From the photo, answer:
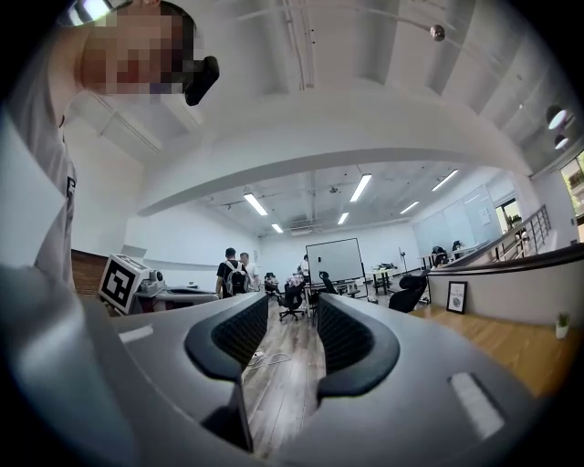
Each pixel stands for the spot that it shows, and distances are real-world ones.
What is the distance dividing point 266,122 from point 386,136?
50.98 inches

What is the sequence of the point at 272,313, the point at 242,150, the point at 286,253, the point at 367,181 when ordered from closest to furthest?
the point at 242,150
the point at 367,181
the point at 272,313
the point at 286,253

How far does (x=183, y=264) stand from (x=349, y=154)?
3.454 meters

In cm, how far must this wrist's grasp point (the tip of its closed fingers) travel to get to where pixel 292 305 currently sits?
334.9

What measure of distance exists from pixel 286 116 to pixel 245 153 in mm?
661

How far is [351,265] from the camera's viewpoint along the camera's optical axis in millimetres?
2915

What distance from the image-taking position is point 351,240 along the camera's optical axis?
306.5cm

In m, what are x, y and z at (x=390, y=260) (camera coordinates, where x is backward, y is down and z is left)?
(-5.115, 1.327, -4.224)

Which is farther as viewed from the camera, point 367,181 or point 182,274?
point 367,181

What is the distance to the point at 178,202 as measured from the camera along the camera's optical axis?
145.1 centimetres

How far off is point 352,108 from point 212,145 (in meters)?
1.719

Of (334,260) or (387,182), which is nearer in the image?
(334,260)

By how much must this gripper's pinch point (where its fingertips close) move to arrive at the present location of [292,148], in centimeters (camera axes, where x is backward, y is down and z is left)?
(-106.8, -81.2, -1.4)

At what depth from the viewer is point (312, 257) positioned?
311.5cm

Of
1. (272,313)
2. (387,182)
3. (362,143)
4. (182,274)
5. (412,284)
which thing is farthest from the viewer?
(387,182)

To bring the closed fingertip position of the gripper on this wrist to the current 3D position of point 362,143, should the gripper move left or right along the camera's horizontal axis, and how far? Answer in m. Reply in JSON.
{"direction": "right", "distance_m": 0.675}

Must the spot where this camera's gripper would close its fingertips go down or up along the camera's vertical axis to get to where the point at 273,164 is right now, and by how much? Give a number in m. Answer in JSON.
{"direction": "up", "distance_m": 0.649}

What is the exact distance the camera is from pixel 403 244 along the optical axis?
519.6 cm

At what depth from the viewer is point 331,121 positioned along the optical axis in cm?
120.4

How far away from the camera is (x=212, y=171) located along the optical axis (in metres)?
1.260

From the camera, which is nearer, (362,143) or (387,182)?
(362,143)

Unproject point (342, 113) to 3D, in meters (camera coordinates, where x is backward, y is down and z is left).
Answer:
(-1.222, -1.303, -0.571)

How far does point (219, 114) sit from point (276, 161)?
144.3 centimetres

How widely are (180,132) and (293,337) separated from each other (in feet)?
13.084

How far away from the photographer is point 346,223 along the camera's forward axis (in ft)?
18.829

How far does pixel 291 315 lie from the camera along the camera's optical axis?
333.5cm

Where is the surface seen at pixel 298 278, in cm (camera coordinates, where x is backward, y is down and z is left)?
(-297.4, 109.9, -15.9)
